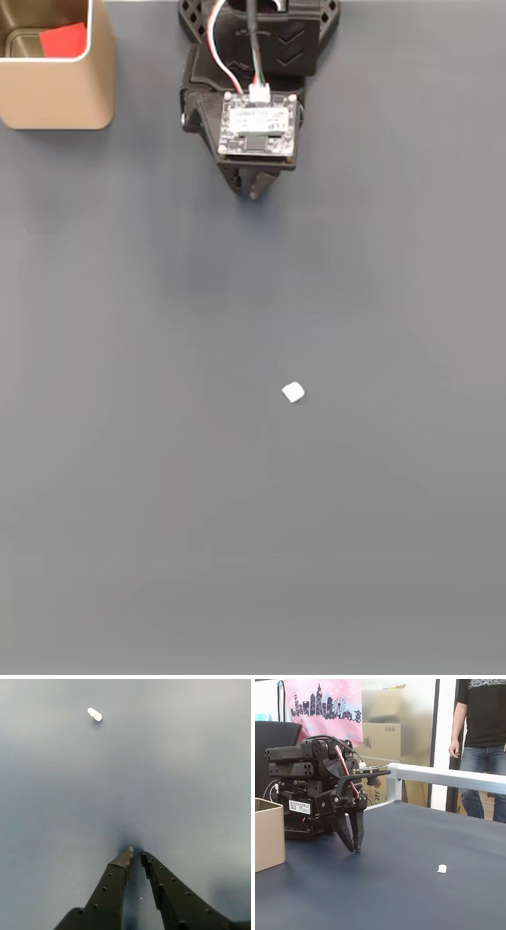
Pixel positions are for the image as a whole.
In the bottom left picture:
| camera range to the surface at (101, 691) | 4.7 inches. |
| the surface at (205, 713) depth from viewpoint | 4.8 inches. |
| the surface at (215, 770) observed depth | 4.8 inches. |
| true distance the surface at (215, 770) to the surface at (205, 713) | 2.1 inches. |
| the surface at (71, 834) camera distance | 4.7 inches. |
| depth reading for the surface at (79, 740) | 4.7 inches. |
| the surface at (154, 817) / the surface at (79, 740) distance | 4.0 inches. |
